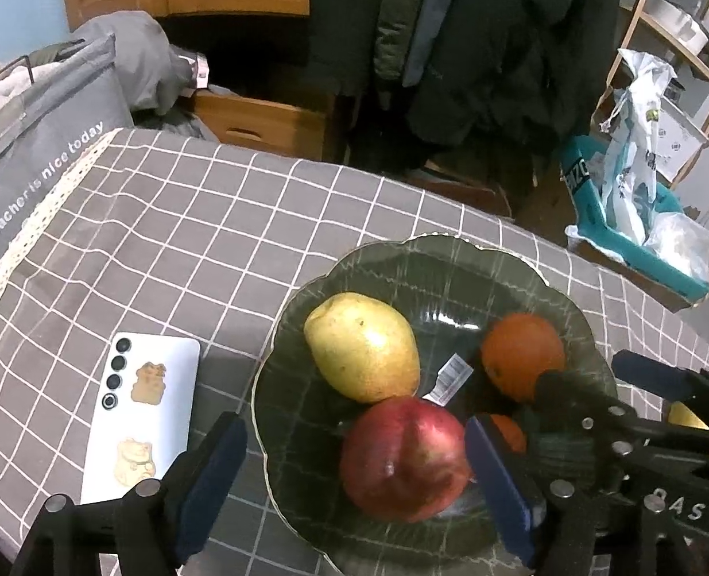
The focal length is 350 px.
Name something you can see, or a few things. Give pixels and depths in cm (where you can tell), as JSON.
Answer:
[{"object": "red apple", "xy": [402, 458], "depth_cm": 15.1}, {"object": "white phone", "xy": [141, 417], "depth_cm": 18.8}, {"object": "grey bag", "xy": [12, 177]}, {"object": "dark green scalloped plate", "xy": [413, 262], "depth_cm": 27.1}, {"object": "large orange", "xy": [522, 354], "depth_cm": 19.6}, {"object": "yellow pear", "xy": [361, 346], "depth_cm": 18.8}]

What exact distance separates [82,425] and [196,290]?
13.9 centimetres

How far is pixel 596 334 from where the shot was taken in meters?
0.263

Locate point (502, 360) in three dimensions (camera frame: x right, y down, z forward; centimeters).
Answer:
(9.3, 4.5, 20.5)

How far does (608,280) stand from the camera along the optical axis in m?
0.299

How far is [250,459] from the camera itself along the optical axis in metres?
0.197

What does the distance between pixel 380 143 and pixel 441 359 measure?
57.7 centimetres

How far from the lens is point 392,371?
19.3 cm

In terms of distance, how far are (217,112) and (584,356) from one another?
2.657 feet

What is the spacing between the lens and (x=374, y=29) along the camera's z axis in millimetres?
410

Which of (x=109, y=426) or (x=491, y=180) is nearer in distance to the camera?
(x=109, y=426)

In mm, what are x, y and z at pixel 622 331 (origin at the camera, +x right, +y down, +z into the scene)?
(261, 35, 268)

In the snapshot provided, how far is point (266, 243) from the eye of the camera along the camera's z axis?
11.24 inches

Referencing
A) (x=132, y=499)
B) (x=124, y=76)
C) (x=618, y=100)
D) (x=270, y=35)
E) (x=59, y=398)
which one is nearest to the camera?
(x=132, y=499)

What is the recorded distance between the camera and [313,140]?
0.694 meters

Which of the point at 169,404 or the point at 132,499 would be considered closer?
the point at 132,499

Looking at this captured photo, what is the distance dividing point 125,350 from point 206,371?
0.214 feet

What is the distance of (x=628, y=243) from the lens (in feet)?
1.334
